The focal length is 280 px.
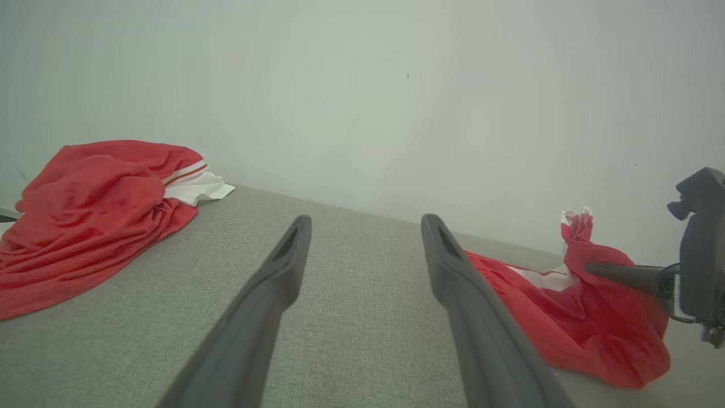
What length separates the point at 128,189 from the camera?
0.916ft

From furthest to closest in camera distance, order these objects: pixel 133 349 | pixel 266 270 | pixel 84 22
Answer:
pixel 84 22
pixel 133 349
pixel 266 270

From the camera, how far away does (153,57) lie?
1.768 ft

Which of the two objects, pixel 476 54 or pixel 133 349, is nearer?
pixel 133 349

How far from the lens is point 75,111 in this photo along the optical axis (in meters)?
0.58

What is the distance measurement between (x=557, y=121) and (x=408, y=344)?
1.920 ft

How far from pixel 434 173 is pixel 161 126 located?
615mm

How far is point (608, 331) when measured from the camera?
28.1 cm

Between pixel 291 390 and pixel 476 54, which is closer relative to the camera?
pixel 291 390

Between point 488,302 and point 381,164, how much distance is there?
56.7 cm

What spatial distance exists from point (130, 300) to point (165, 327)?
47 mm

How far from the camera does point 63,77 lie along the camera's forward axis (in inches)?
21.74

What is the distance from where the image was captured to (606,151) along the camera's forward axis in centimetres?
59.6

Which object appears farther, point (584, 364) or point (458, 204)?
point (458, 204)

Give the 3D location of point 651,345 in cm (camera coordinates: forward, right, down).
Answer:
(25.8, 28.7, 12.9)

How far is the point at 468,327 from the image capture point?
0.07 metres

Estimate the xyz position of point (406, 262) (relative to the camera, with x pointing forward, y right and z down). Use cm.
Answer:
(36.5, 5.8, 6.1)

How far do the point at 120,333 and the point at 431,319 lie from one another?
272 mm

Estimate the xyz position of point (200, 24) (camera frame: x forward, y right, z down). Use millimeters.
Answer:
(516, -316, -373)

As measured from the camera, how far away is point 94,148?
1.088 ft

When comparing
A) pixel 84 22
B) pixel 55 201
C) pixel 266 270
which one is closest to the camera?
pixel 266 270

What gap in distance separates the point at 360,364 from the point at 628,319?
0.28m

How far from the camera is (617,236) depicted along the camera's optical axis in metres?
0.68
